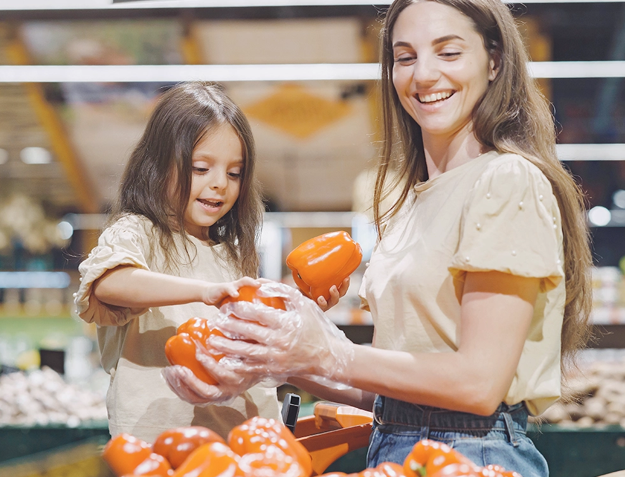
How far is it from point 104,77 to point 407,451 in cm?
580

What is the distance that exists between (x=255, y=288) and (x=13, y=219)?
7761 mm

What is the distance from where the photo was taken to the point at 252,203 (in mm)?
2142

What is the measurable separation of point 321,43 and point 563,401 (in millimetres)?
5089

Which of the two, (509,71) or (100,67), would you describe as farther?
(100,67)

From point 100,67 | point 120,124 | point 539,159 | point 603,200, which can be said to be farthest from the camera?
point 603,200

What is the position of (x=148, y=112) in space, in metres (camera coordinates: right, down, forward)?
(-1.67, -1.28, 7.36)

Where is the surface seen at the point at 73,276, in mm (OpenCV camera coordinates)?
(-2785, 446, 8465)

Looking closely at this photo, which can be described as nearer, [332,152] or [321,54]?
[321,54]

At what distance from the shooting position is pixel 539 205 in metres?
1.35

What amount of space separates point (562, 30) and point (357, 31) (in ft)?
7.43

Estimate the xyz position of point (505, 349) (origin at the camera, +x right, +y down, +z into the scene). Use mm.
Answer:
(351, 201, 1299)

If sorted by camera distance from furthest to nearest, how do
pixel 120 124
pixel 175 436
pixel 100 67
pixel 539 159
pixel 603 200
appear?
1. pixel 603 200
2. pixel 120 124
3. pixel 100 67
4. pixel 539 159
5. pixel 175 436

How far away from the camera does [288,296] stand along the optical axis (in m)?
1.40

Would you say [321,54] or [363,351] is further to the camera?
[321,54]

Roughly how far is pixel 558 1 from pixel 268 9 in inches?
98.0

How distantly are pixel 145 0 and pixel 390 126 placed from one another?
168 centimetres

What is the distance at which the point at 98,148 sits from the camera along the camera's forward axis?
312 inches

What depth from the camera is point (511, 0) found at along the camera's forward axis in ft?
15.5

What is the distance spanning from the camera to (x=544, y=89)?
6.49 metres

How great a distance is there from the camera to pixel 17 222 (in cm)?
842

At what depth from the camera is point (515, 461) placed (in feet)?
4.55

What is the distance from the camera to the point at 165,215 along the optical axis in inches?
75.7
